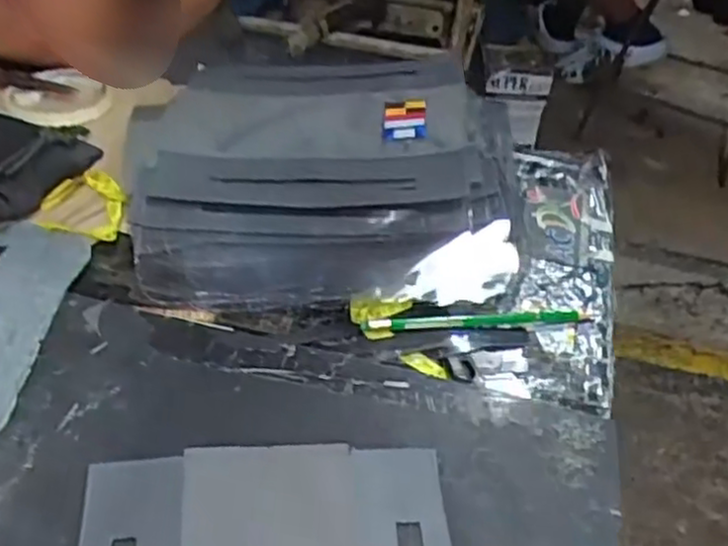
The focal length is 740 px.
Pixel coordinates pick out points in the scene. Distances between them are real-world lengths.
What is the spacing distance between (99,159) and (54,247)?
13.7 cm

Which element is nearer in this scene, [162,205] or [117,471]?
[117,471]

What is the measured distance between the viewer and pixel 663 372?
5.524ft

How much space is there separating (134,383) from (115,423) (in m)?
0.028

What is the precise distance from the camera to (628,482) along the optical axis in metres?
1.463

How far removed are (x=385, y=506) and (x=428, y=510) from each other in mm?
23

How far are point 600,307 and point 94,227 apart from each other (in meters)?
0.373

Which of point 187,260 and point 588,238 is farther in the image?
point 588,238

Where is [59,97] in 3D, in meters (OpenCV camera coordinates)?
(-0.275, -0.159, 0.666)

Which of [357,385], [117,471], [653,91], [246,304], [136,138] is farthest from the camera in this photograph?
[653,91]

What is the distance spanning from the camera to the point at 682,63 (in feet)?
6.755

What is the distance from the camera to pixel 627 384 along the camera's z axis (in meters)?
1.659

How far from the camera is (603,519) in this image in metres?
0.381

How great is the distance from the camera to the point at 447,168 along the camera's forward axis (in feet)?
1.727

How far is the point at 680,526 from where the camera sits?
1.396m

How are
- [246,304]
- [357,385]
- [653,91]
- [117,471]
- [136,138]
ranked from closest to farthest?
[117,471] < [357,385] < [246,304] < [136,138] < [653,91]

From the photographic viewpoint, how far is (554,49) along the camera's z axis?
2299mm

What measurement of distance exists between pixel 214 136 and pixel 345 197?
0.401 ft

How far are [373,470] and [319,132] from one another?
0.282 m

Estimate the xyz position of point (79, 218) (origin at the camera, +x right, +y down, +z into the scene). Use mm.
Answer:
(-211, -41, 546)

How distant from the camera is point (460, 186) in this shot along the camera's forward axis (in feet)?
1.691

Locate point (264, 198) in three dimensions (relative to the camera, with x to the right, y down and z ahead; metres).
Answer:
(-0.071, -0.053, 0.527)

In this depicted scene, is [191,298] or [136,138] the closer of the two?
[191,298]
